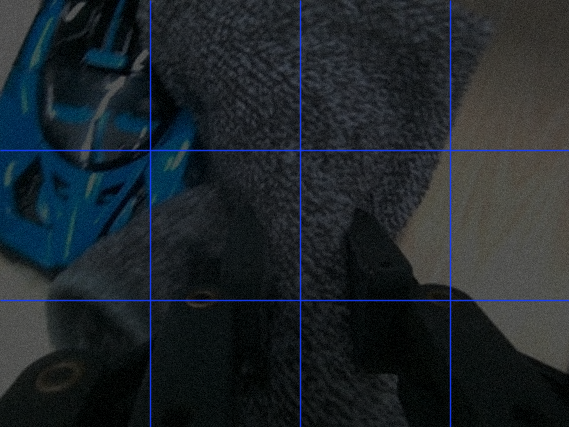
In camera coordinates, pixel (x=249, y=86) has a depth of 0.09 m.
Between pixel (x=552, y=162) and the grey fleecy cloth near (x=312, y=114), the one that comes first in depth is the grey fleecy cloth near (x=312, y=114).
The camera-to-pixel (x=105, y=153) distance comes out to 0.12 m.
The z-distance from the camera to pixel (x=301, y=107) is 0.09 m.
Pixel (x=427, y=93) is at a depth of 0.10 m.
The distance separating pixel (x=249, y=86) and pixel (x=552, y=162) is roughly 0.16 m.
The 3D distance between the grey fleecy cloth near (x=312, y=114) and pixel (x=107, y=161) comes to 0.07 m.
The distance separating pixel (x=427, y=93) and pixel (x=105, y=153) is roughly 0.09 m.
